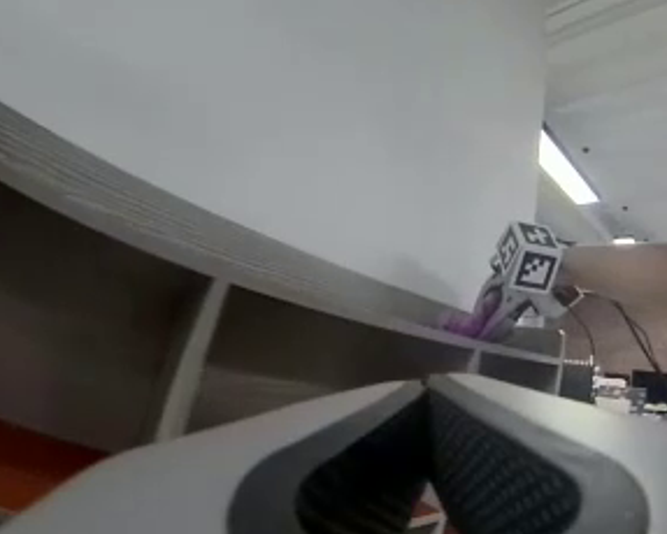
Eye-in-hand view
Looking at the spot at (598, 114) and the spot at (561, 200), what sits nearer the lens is the spot at (598, 114).
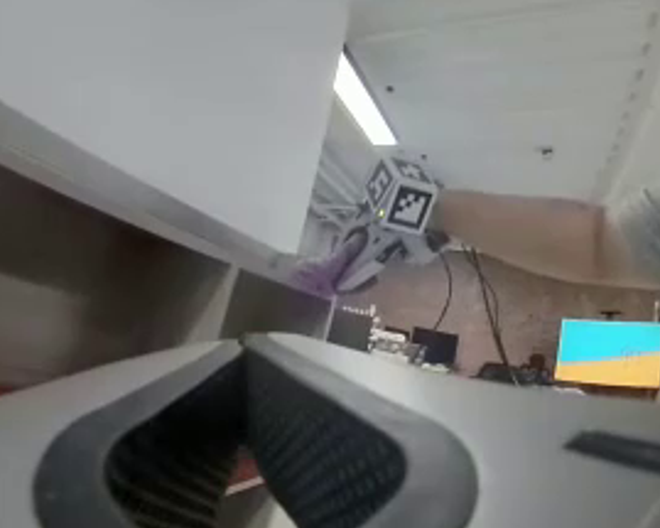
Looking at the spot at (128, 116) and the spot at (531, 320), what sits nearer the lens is the spot at (128, 116).
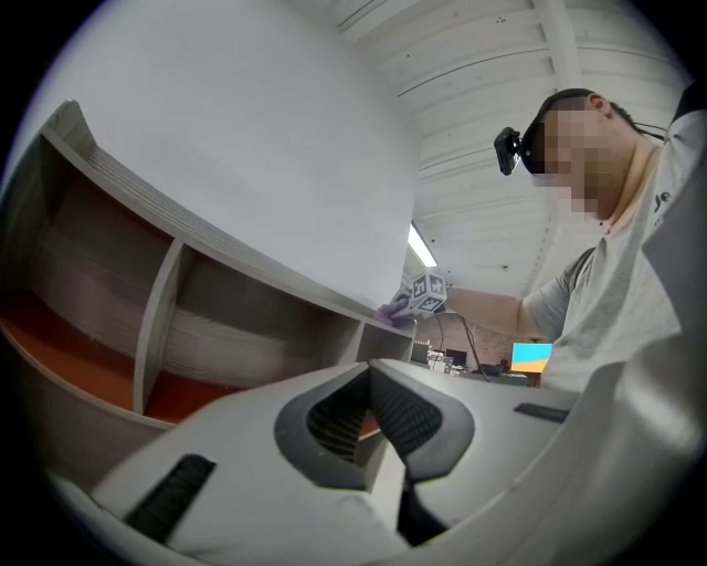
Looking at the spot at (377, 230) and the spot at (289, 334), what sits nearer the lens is the spot at (289, 334).
